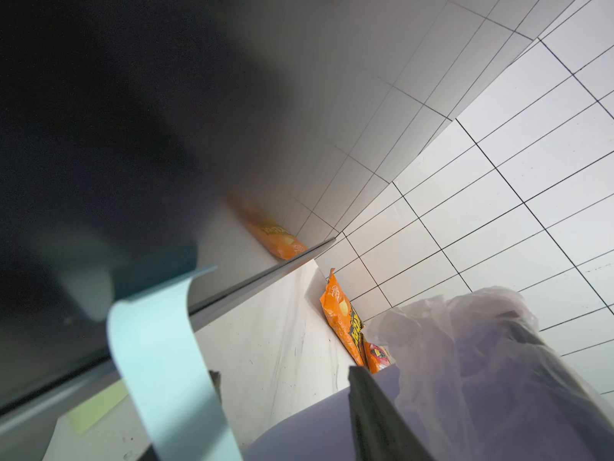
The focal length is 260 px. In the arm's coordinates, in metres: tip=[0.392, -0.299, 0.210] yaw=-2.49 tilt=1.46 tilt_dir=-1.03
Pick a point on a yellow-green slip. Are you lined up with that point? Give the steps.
Yellow-green slip: pixel (95, 411)
Where the gripper would land if it went straight down: below the picture
Gap right in the picture ≈ -0.005 m
Gap up in the picture ≈ 0.040 m
Picture right, in the arm's axes = (cos(yaw), sin(yaw)) = (cos(-2.49), sin(-2.49)) = (-0.795, -0.606)
Picture up, in the arm's axes = (-sin(yaw), cos(yaw)) = (0.606, -0.795)
Move = gap right × picture right + gap up × picture up = -0.005 × (-0.795, -0.606) + 0.040 × (0.606, -0.795) = (0.028, -0.029) m
New position = tip + move = (0.392, -0.299) + (0.028, -0.029) = (0.420, -0.328) m
Distance to move = √(0.028² + (-0.029)²) = 0.040 m
Lined up (within 0.02 m)? 0.040 ≥ 0.02, so no
